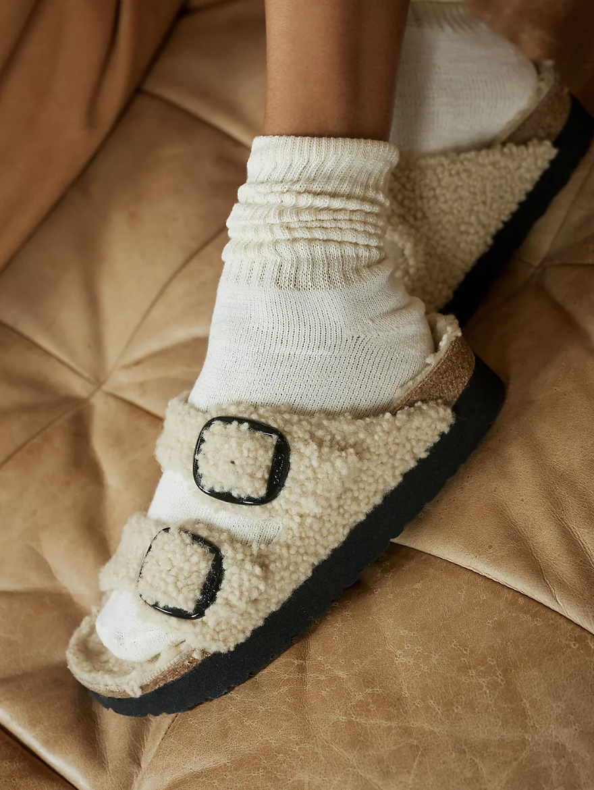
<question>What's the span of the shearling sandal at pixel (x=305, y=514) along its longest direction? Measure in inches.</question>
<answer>9.5 inches</answer>
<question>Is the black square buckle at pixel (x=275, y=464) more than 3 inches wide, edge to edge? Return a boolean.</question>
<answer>false</answer>
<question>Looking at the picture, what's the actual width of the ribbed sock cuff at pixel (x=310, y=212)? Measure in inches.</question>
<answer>3.2 inches</answer>
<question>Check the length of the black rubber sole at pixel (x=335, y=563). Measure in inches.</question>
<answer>9.5 inches</answer>
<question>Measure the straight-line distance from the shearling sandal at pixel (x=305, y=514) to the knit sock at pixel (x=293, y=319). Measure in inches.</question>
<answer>3.6 inches</answer>
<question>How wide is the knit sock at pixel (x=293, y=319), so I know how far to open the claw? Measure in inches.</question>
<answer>4.0 inches</answer>
